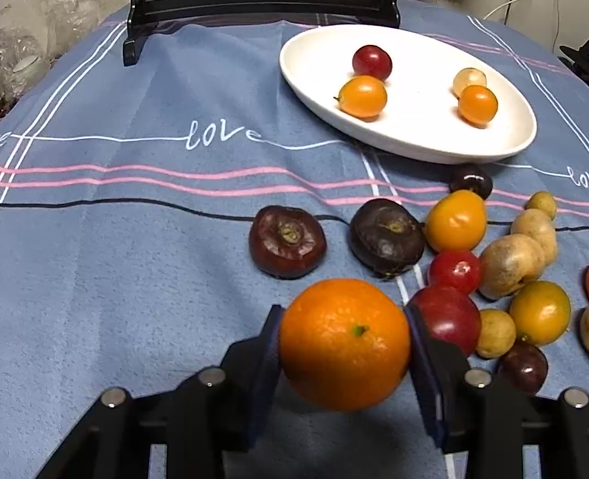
I'm trying to figure out if the orange @ (x=345, y=343) or the desk @ (x=122, y=262) is closer to the camera. Which?
a) the orange b) the desk

a

How far into the scene is the spot at (x=264, y=290), counting from the camera?
a) 4.3 inches b) 7.1 inches

b

From the camera's point of view, which is nearer: the white oval plate @ (x=408, y=95) or the spot at (x=260, y=377)?
a) the white oval plate @ (x=408, y=95) b) the spot at (x=260, y=377)

b

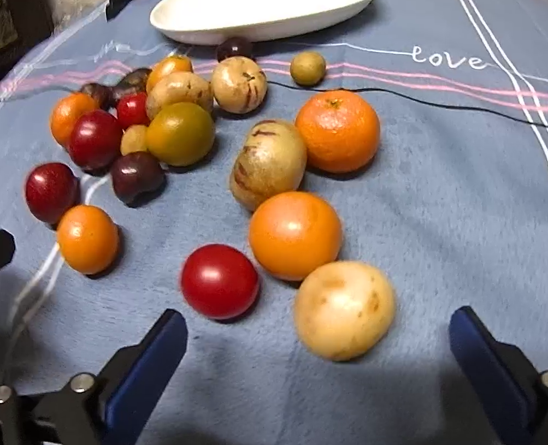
I'm trying to figure out if the orange @ (x=295, y=236) or the pale round fruit @ (x=344, y=318) is closer to the camera. Which?
a) the pale round fruit b) the orange

a

How far into the scene is the spot at (x=149, y=350), counting from the camera?
a) 6.9 inches b) 1.8 inches c) 0.9 inches d) 3.5 inches

d

From the camera's point of view, which is nearer: the red tomato @ (x=220, y=280) or the spot at (x=502, y=122)?
a) the spot at (x=502, y=122) b) the red tomato @ (x=220, y=280)

b

